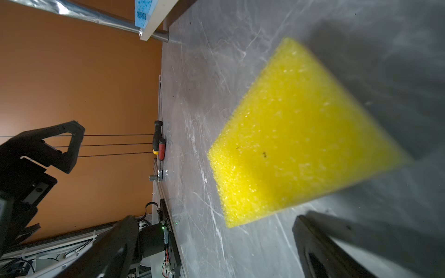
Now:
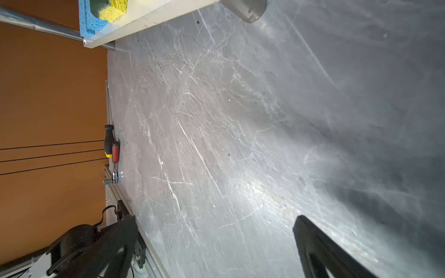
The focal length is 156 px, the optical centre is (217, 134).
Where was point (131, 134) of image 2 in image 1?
[176, 134]
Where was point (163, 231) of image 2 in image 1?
[200, 265]
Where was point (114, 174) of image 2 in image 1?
[159, 171]
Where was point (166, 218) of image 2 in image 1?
[204, 252]
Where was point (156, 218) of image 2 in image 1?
[193, 242]
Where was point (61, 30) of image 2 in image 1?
[120, 23]
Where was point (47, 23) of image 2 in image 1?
[108, 16]
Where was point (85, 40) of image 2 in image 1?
[141, 32]
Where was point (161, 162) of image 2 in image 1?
[205, 180]
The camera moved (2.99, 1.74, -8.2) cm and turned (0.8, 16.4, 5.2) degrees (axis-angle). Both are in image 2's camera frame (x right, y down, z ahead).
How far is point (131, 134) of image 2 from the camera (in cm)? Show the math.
Same point in image 1: (176, 134)
Lens distortion: small
With the camera's turn undone = (176, 134) rotated by (-0.8, -16.4, -5.2) degrees = (123, 143)
Parallax in y = 143 − 134 = 9 px, too small to triangulate
Depth by eye ≈ 38.7 cm
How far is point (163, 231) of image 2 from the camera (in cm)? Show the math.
Same point in image 1: (200, 265)
Lens distortion: small, but non-square pixels can throw off triangulation
Depth by eye ≈ 29.9 cm
